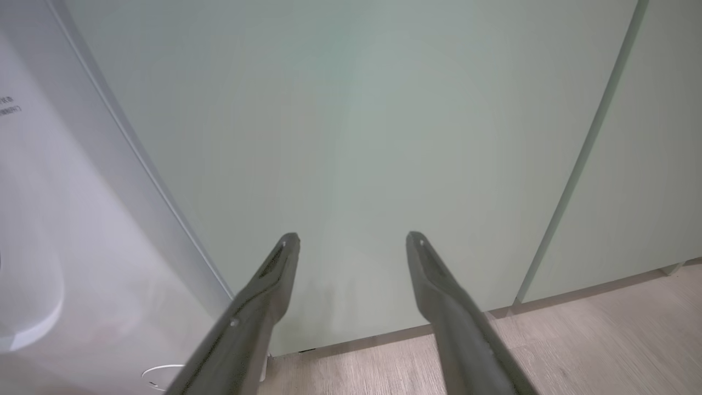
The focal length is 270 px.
### Any idea how far the surface at 292,44 is from the surface at 329,213? I need it in inches.
5.9 inches

### Okay, the surface at 329,213 versus the surface at 591,189: which one's closer to the camera?
the surface at 329,213

### Depth reading at the surface at 292,44? I need it in inches.
7.3 inches

### How far away does the surface at 396,150 sit from the point where this was shot? I need it in inches.
9.8 inches

### how far away is the surface at 256,90 from the surface at 396,150
I need it in inches.
5.0 inches

### For this image, is the surface at 160,66 less than 4.3 inches away from the camera?
no

### Of the surface at 494,259 and the surface at 256,90, which is a longer way from the camera?
the surface at 494,259

